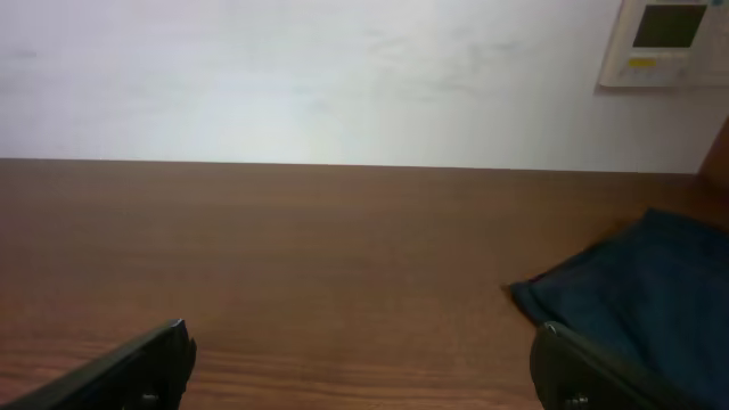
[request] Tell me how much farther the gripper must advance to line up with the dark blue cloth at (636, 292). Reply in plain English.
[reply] Around 21.0 cm forward.
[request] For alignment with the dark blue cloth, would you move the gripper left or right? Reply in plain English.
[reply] Right, judging by the image.
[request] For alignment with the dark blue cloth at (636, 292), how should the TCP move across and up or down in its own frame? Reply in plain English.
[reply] Move the gripper 25.8 cm right and 14.8 cm down.
